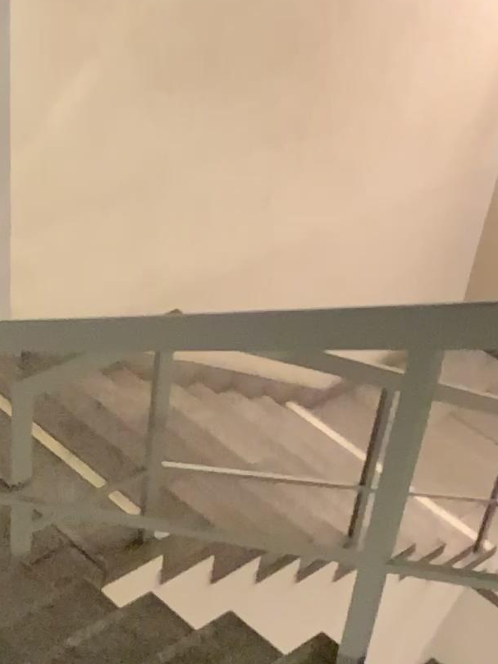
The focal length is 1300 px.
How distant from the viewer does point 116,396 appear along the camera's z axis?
4424 mm

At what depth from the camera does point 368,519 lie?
2475 millimetres

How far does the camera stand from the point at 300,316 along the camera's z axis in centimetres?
259

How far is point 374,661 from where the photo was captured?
8.49 feet

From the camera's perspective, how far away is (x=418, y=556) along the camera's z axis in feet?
8.39

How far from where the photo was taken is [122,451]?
4.31 m

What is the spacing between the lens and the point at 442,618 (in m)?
2.60

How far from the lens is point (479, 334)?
2.26 meters
